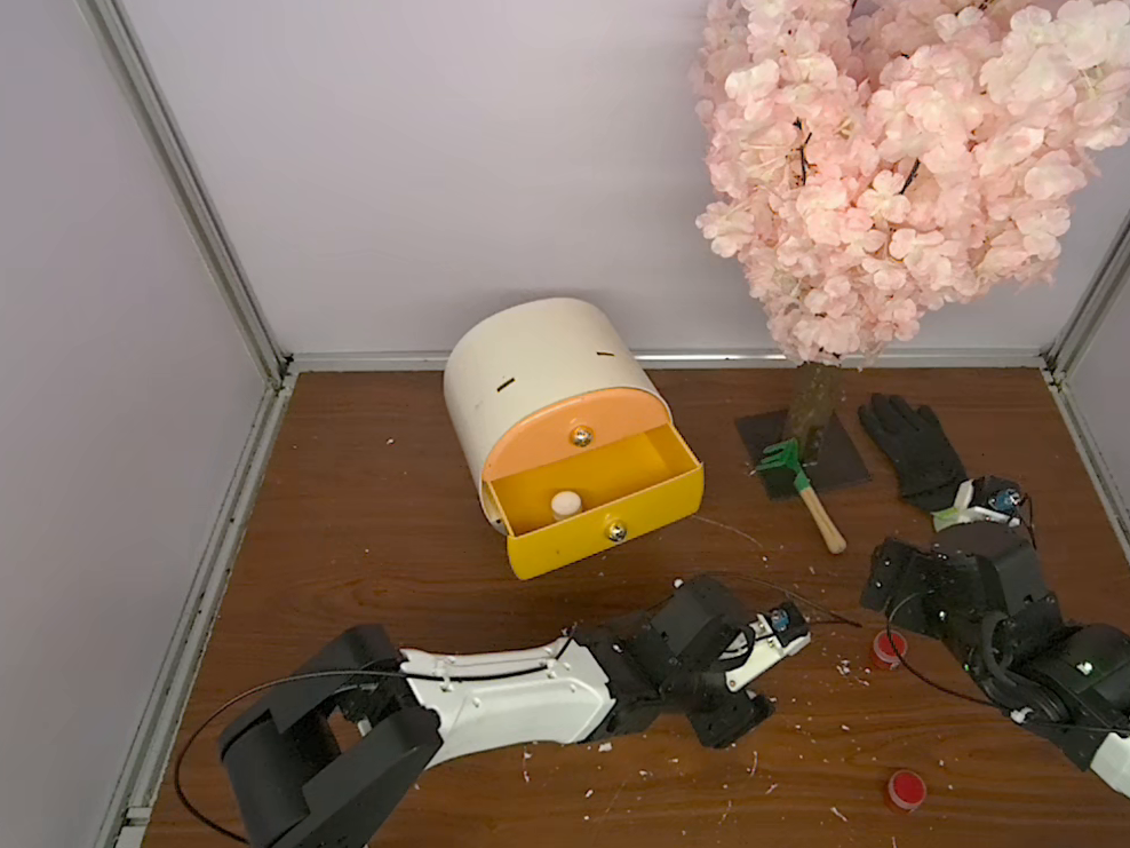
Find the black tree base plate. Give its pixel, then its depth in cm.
(834, 461), 110.5 cm
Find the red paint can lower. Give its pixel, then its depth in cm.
(907, 787), 81.4 cm
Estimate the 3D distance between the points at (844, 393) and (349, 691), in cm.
87.9
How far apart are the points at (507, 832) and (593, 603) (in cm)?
26.2
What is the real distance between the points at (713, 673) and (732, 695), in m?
0.031
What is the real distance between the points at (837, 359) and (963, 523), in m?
0.314
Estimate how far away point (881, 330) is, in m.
0.846
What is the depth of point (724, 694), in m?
0.761
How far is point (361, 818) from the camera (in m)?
0.461
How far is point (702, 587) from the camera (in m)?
0.700
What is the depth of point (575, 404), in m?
0.840
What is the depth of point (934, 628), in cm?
67.8
